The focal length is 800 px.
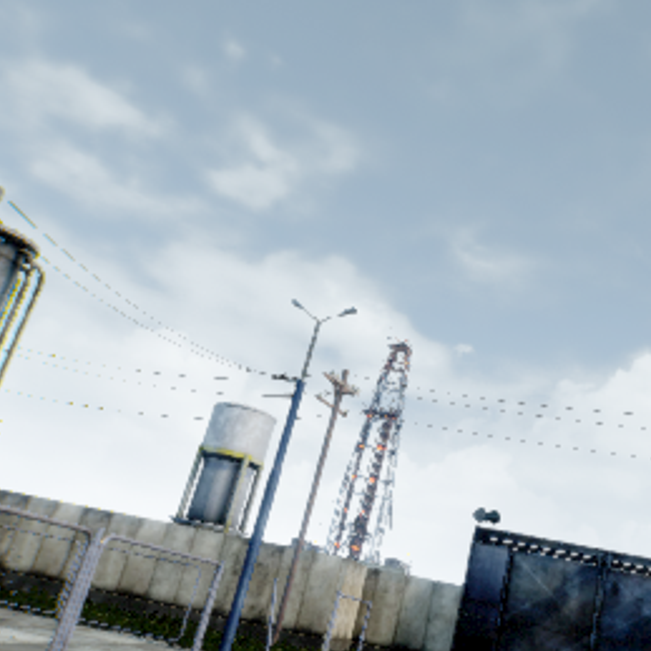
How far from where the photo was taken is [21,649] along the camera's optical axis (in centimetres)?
1674

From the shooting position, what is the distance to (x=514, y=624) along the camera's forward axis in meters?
31.9

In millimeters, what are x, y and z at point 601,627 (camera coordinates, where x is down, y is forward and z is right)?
(12251, 30905, 11265)

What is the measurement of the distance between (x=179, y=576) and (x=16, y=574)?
6.66 metres

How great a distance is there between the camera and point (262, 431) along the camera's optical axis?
5454cm

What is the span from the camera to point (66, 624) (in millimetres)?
9748

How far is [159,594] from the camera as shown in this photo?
33.0 meters

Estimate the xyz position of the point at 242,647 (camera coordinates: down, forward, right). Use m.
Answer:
(10.03, 25.99, -2.25)

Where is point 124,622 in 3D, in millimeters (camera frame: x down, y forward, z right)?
(9453, 27329, -5970)

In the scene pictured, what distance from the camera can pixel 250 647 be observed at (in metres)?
25.7

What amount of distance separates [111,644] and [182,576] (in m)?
12.3

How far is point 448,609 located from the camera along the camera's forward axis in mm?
32765

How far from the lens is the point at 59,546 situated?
114 feet

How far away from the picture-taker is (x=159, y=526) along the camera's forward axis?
3400 cm
